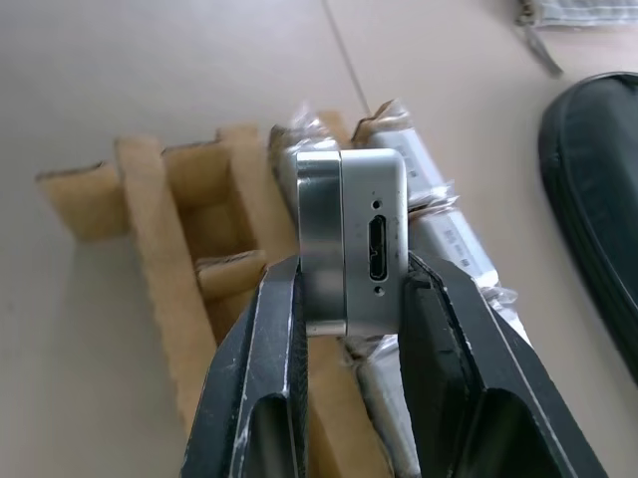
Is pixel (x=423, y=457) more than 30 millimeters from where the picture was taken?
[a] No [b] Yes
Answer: b
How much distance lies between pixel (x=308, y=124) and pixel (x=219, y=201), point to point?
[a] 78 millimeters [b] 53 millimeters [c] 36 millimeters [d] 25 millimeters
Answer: b
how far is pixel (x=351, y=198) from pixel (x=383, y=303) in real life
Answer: 24 millimeters
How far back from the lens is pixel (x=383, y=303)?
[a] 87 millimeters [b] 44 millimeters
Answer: a
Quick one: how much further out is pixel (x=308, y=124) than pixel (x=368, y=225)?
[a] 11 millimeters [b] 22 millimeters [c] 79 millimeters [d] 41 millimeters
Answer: c
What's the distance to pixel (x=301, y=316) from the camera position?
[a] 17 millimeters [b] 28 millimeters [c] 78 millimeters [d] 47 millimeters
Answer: c
